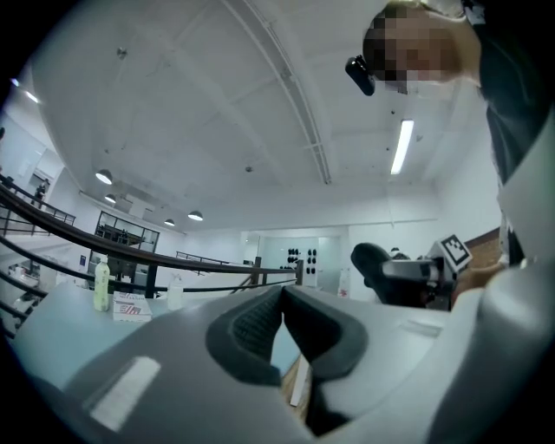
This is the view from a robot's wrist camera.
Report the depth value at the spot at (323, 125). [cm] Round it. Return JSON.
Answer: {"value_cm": 199}
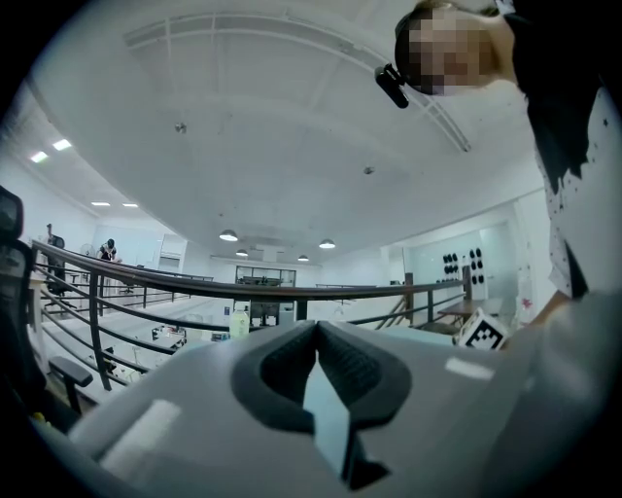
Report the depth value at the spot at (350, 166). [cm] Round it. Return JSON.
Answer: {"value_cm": 300}
